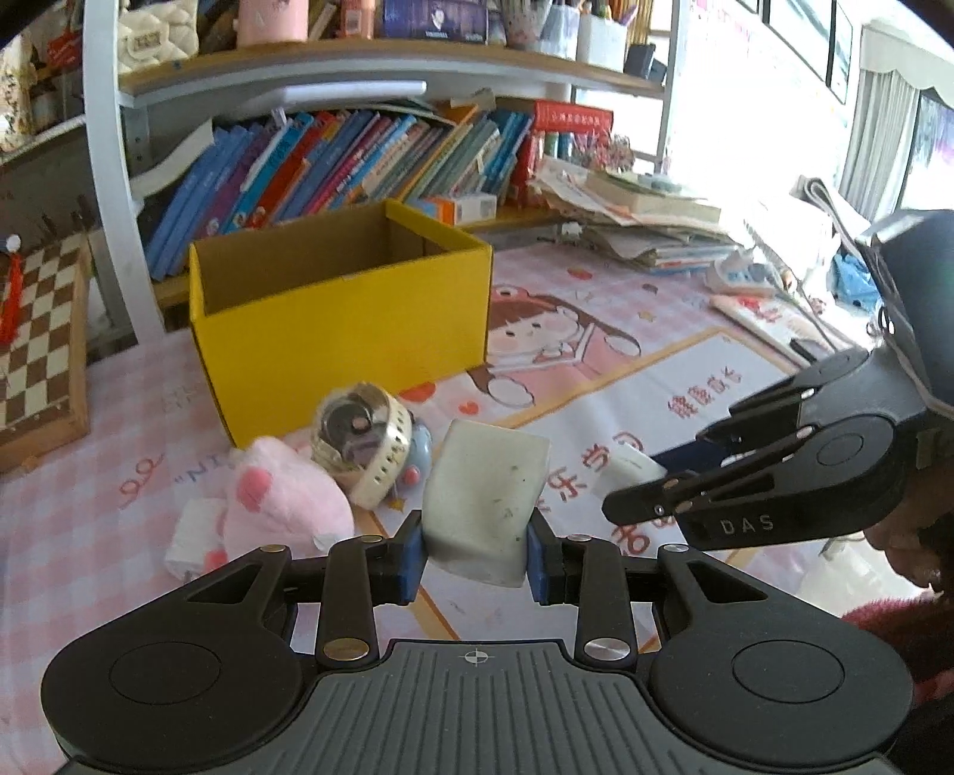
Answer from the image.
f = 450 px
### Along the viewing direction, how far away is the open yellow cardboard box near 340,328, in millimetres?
Approx. 310 millimetres.

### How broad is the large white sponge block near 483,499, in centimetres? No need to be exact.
Approx. 4 centimetres.

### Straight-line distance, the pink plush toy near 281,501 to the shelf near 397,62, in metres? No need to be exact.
Approx. 0.66 metres.

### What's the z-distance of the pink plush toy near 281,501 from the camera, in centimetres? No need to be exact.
Approx. 19 centimetres.

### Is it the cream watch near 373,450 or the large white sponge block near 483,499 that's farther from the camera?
The cream watch.

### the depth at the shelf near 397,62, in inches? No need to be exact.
Approx. 20 inches.

